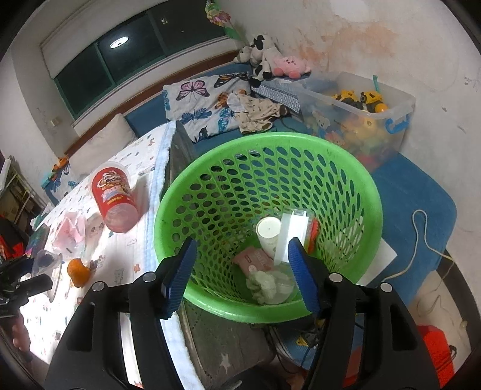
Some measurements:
| the crumpled wrapper seen at (266, 285) distance from viewpoint | 324 millimeters |
| the white tube seen at (268, 232) breadth | 42 millimeters |
| measured depth of the green basket seen at (210, 186) | 308 millimeters |
| the crumpled wrapper seen at (266, 285) ↔ the green basket seen at (210, 186) distance | 214 millimeters |
| the white tube seen at (268, 232) longest dimension | 72 millimeters |
